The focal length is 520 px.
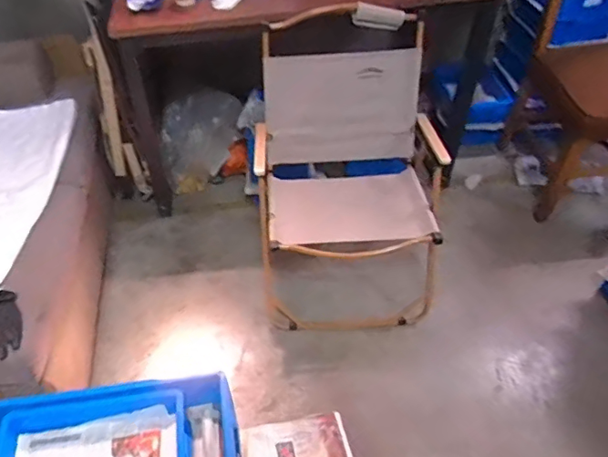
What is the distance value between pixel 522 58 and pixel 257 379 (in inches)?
64.64

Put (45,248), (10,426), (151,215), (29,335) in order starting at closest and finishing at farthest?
(10,426) < (29,335) < (45,248) < (151,215)

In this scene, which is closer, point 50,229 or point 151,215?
point 50,229

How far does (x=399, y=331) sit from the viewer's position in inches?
65.95

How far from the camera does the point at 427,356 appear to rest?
1.654 metres

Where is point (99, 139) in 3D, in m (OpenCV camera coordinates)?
(-0.729, -0.315, 1.769)

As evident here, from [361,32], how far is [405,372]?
1.036 metres

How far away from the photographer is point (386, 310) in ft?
6.174

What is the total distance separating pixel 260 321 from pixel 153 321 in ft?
1.147

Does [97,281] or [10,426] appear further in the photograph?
[97,281]

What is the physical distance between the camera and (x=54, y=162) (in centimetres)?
161.7

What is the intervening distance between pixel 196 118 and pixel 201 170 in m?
0.214

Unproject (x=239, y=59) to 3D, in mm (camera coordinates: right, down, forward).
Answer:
(-234, -584, 1804)

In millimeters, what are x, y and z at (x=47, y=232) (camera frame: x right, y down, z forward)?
(-720, 11, 1370)

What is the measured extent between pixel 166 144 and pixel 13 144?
596 millimetres

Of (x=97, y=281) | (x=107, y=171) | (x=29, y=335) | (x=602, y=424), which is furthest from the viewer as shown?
(x=107, y=171)

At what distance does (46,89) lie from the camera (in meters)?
1.798

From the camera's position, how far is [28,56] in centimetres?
174.1

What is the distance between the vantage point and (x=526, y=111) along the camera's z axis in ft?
7.090

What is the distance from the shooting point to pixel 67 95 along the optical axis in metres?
1.807

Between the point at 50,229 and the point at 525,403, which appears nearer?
the point at 50,229

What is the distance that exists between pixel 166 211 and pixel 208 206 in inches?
7.04

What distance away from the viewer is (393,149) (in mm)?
1720
